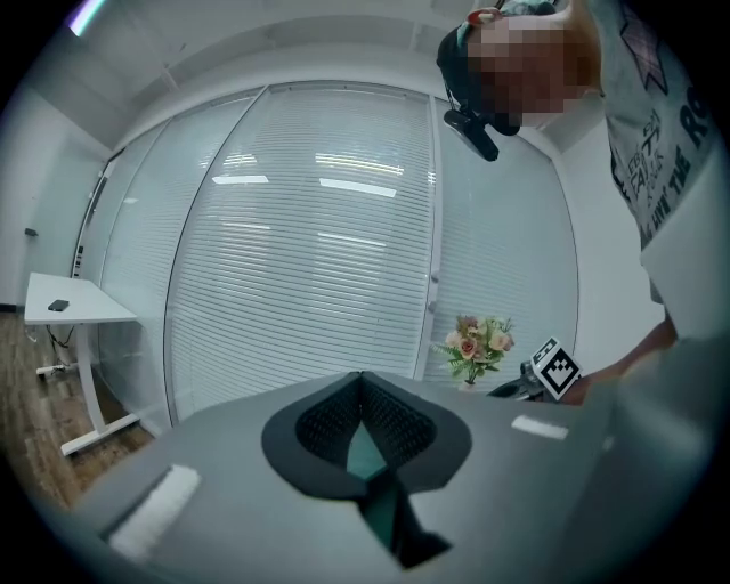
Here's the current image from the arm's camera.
Prompt: From the camera's point of view, is point (444,148) more than 40 centimetres away? Return a boolean.
Response: True

Prompt: is the camera less than 100 centimetres away from point (410,347)
Return a boolean.
Response: True

Prompt: Check: point (406,300) nearer than 100 centimetres to camera? Return a boolean.
Response: True

